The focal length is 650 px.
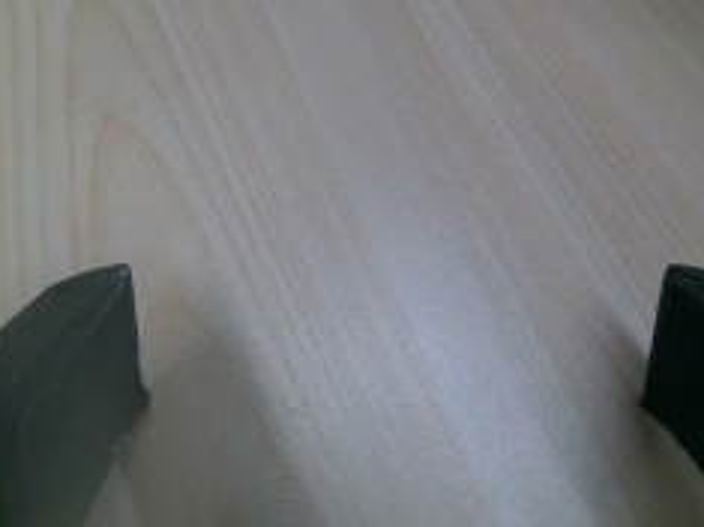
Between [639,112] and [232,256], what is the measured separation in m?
0.085

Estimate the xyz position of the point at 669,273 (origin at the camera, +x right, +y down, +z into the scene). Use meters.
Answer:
(0.041, 0.001, 0.085)

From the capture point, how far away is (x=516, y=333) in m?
0.108

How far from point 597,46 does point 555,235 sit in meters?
0.050

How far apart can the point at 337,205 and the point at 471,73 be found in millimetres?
43

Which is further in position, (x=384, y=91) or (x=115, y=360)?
(x=384, y=91)

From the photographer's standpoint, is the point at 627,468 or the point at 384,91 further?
the point at 384,91

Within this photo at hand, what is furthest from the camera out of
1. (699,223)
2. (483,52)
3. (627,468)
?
(483,52)

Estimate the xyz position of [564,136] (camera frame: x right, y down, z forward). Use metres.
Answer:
(0.041, -0.025, 0.128)

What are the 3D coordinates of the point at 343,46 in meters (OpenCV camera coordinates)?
(-0.002, -0.047, 0.139)

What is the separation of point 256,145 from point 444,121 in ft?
0.123

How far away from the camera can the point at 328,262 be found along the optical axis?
0.375 feet

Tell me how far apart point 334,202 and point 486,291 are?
32 mm

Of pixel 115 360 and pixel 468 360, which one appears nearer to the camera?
pixel 115 360

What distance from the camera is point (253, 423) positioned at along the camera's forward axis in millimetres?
100

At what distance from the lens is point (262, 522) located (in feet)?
0.307

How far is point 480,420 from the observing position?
0.331 ft

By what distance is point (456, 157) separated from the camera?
4.94 inches

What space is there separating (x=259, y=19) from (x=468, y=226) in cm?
6.8

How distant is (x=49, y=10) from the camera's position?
0.473ft

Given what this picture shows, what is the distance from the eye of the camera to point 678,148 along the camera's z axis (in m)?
0.127

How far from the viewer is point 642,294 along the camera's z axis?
0.366 ft

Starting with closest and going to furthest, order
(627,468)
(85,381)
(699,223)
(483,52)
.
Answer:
(85,381)
(627,468)
(699,223)
(483,52)
